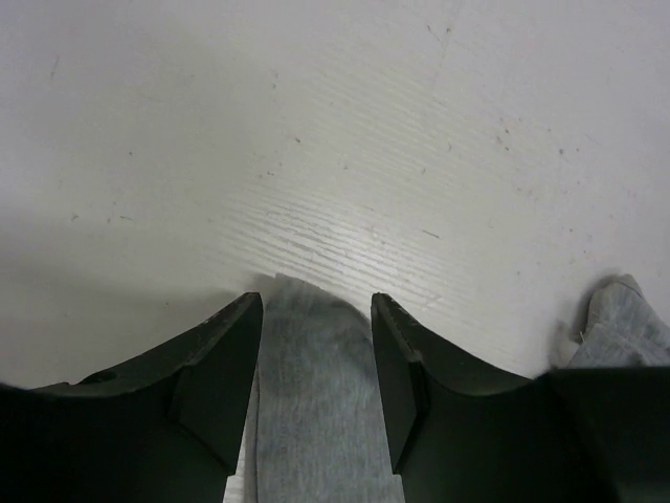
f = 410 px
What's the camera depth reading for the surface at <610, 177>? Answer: roughly 9.5 in
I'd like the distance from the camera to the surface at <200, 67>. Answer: roughly 6.2 in
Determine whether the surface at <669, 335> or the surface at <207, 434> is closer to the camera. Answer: the surface at <207, 434>
